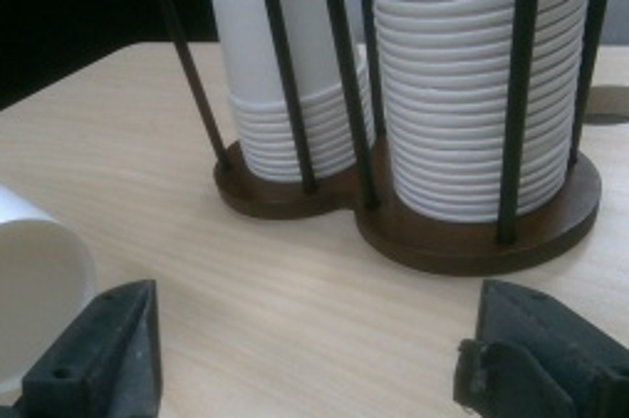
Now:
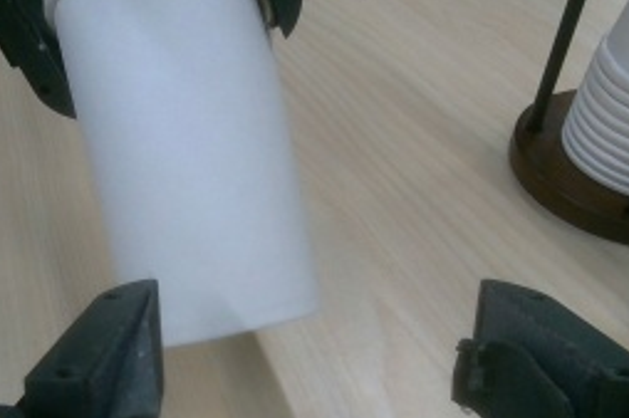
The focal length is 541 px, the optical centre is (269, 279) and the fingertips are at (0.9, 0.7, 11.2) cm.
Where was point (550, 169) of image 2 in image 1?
[249, 190]
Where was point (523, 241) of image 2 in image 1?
[250, 247]
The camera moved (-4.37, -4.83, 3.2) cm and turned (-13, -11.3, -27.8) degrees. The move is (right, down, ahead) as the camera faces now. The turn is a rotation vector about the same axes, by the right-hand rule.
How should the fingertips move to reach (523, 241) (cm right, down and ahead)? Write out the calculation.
Match in image 1: (250, 247)
Lens distortion: small
With the camera's turn undone = (250, 247) rotated by (13, 11.3, 27.8) degrees = (404, 144)
Parallax in x = 404 - 523 = -119 px
Pixels from centre = 404 - 269 = 135 px
Depth = (focal length × move right - pixels from centre × move ahead) / parallax = (541 × (-4.37) - 135 × 3.2) / (-119) = (-2364.17 - 432) / (-119) = -2796.17 / (-119) = 23.5 cm
Right of the camera = (x - centre x) × depth / focal length = (523 - 269) × 23.5 / 541 = 11.0 cm
Down from the camera = (y - centre y) × depth / focal length = (241 - 279) × 23.5 / 541 = -1.7 cm
Offset = (right, down, depth) - fingertips = (11.0, -1.7, 23.5) - (0.9, 0.7, 11.2) = (10.1, -2.4, 12.3) cm
If I closed now, would that point be between the fingertips? no
